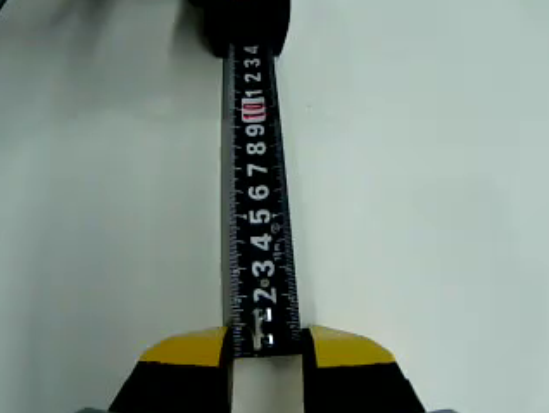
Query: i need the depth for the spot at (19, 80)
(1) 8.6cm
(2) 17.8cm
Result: 2
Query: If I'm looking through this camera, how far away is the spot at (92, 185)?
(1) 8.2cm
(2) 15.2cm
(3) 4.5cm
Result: 2
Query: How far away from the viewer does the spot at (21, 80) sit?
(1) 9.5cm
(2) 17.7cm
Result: 2
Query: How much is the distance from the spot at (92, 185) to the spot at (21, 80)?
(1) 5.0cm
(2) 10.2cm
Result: 2
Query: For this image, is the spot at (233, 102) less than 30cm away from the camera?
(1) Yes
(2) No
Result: 1
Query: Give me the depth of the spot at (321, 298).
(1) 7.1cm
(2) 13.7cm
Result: 2
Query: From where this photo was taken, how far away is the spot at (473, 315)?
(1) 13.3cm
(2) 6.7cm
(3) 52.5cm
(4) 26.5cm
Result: 1
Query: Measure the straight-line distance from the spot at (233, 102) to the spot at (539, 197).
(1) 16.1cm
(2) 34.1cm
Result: 1
